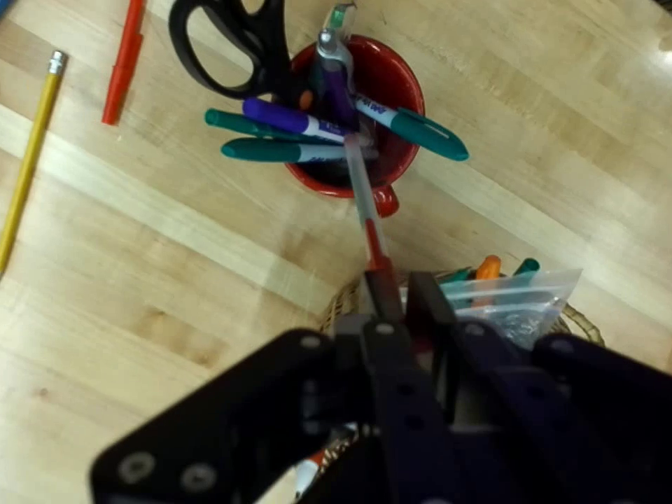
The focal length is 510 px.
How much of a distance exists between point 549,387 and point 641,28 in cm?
41.1

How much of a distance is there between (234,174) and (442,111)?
0.163m

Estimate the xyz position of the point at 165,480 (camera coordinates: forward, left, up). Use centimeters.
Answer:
(7.9, 2.7, -3.6)

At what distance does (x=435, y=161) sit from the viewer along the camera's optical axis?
397 mm

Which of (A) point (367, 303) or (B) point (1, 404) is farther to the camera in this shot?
(B) point (1, 404)

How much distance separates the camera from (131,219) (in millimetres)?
364

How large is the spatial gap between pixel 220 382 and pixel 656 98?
444 millimetres

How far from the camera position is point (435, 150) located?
28.9 centimetres

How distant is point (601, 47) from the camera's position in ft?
1.321

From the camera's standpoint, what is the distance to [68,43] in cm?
33.6

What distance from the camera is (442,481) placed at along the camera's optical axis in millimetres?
73

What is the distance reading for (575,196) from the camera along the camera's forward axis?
1.388 ft

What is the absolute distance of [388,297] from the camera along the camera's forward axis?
0.148 meters

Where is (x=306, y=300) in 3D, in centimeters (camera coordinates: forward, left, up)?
(39.7, 2.3, -3.8)

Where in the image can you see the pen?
[359, 178]

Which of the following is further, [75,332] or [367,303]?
[75,332]

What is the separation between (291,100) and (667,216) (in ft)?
1.135

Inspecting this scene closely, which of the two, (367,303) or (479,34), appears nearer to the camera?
(367,303)
